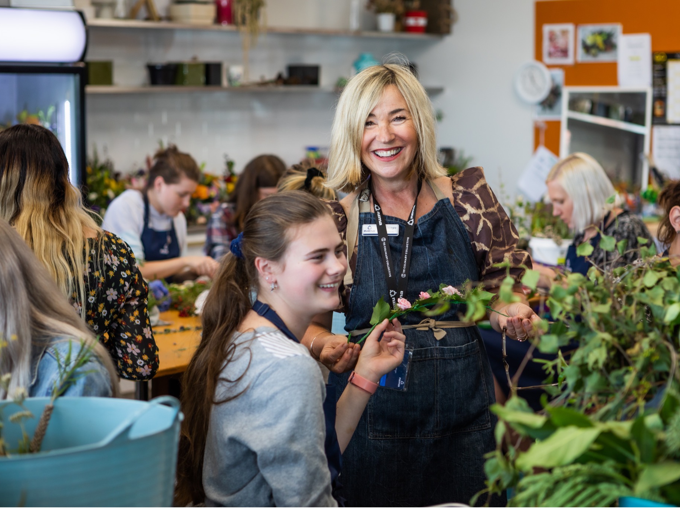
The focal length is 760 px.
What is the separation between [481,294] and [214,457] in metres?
0.62

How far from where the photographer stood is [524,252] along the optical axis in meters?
1.94

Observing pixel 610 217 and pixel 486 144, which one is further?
pixel 486 144

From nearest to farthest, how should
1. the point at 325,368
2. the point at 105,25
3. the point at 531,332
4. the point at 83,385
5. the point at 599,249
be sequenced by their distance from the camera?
the point at 83,385
the point at 531,332
the point at 325,368
the point at 599,249
the point at 105,25

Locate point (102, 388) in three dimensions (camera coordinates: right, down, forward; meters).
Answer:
(-0.41, 0.23, 1.33)

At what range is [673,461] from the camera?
0.90 m

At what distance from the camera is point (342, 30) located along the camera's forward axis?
6.19 m

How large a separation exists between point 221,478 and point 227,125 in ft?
16.0

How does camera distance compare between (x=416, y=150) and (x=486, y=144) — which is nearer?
(x=416, y=150)

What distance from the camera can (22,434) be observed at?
3.48ft

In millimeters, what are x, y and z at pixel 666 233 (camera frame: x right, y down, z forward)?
(1108, -73, 2552)

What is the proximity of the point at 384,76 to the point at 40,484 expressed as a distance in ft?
4.26

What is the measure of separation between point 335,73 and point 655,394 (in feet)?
19.2

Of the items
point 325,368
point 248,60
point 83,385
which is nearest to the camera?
point 83,385

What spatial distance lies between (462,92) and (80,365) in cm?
584

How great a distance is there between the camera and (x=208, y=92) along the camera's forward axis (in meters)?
5.93

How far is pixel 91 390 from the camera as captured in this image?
4.30 feet

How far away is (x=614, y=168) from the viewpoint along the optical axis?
19.4 feet

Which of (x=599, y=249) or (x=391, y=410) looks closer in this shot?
(x=391, y=410)

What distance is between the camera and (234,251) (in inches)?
66.5

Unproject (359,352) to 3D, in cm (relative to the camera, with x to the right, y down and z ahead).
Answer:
(4, 23, 175)

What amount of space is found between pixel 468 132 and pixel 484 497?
4951mm

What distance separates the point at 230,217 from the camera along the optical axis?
12.8ft
